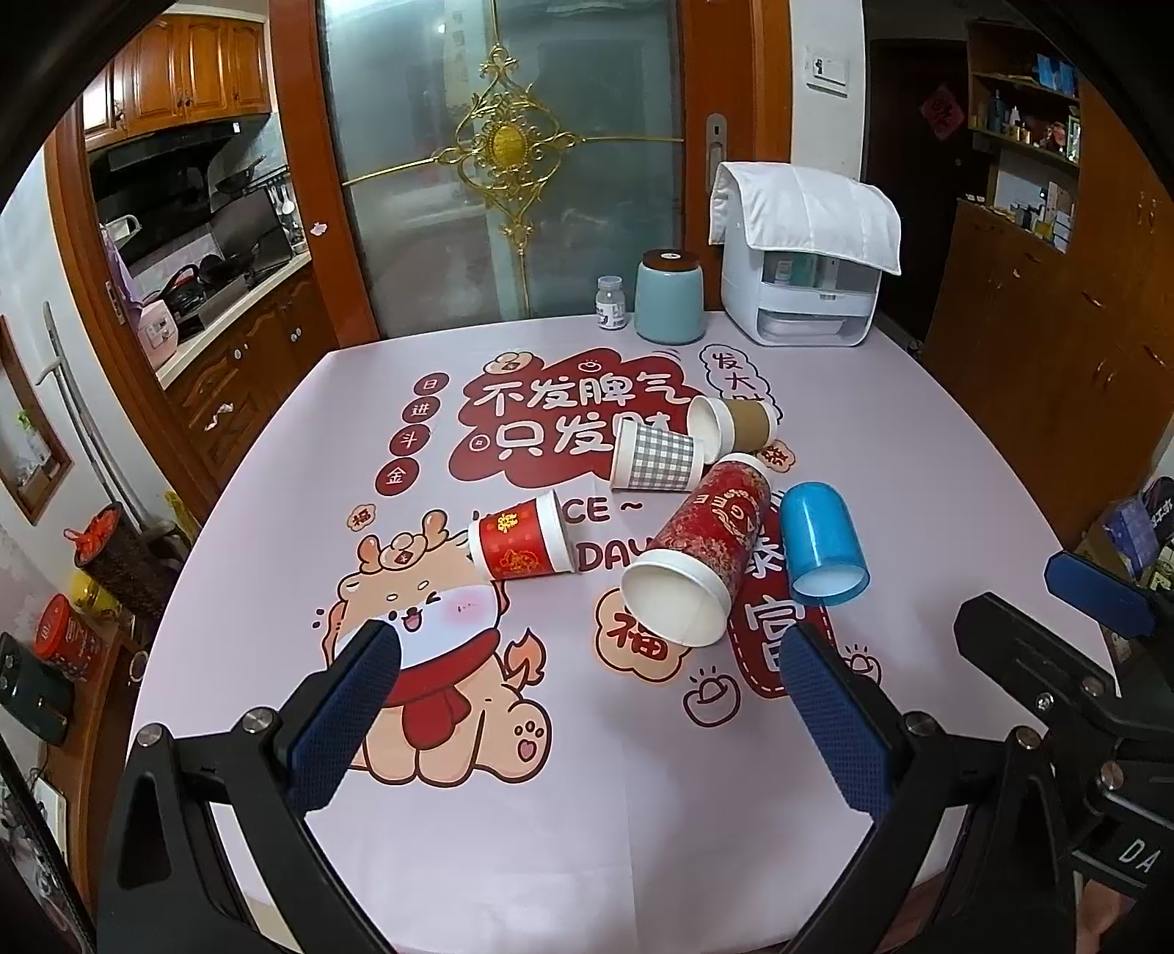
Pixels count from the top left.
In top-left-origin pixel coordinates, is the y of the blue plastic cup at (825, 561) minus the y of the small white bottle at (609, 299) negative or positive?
Positive
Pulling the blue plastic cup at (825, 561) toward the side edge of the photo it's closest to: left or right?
Right
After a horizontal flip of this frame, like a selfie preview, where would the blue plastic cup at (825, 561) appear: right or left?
Left
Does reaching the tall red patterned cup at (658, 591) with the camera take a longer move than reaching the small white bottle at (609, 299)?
No
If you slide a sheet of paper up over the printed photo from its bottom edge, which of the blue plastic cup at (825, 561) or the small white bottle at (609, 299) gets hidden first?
The blue plastic cup
